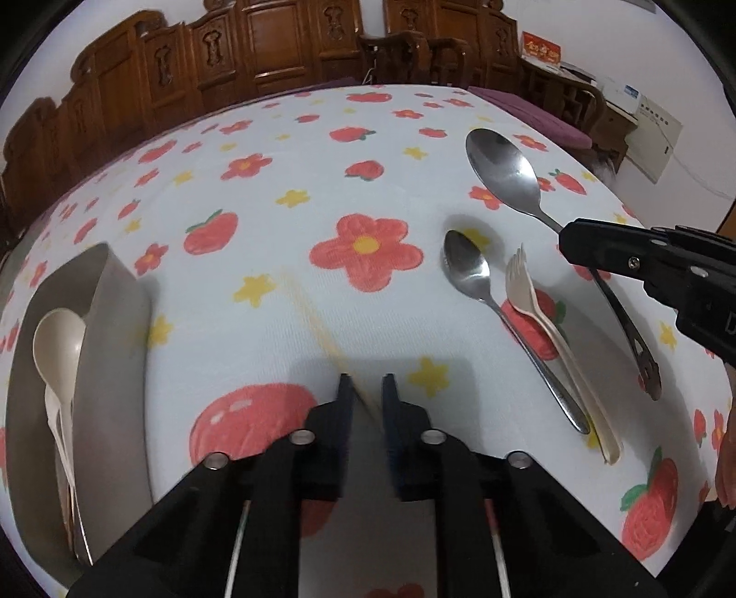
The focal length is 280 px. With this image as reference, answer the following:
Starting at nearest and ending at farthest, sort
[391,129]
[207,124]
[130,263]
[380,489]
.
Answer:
1. [380,489]
2. [130,263]
3. [391,129]
4. [207,124]

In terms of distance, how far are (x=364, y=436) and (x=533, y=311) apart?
4.44 inches

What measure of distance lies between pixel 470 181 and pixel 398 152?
3.21 inches

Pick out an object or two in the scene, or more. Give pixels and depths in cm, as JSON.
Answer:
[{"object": "flowered tablecloth", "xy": [285, 220], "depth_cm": 19.6}, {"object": "pale wooden chopstick", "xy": [313, 317], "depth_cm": 15.1}]

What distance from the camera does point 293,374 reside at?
0.134 m

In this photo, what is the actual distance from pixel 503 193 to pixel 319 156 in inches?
8.08

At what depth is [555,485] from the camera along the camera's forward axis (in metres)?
0.053

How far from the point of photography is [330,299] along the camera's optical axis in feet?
0.517

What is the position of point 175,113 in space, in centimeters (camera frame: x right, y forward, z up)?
(-76.4, 71.6, 79.6)

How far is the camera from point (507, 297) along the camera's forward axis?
0.158 meters

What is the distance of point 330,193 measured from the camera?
0.696 ft

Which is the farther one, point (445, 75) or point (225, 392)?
point (445, 75)

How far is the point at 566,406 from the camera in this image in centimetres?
12.0

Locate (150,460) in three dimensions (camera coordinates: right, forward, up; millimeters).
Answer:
(-118, 103, -80)

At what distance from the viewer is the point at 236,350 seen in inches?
5.53

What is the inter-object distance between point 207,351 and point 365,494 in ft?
0.364

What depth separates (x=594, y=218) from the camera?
0.213 m

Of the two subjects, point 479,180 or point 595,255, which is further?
point 479,180
